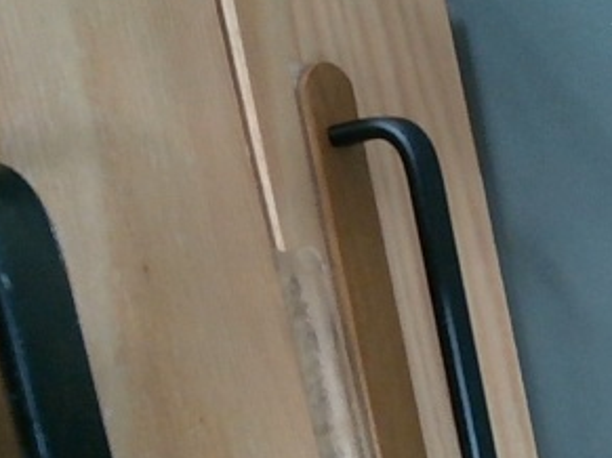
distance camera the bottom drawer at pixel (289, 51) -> Around 10.3 in.
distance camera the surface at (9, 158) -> Around 6.7 in.
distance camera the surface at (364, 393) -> Around 10.2 in.
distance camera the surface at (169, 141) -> Around 8.3 in.
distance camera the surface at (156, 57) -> Around 8.4 in.
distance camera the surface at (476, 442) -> Around 10.9 in.
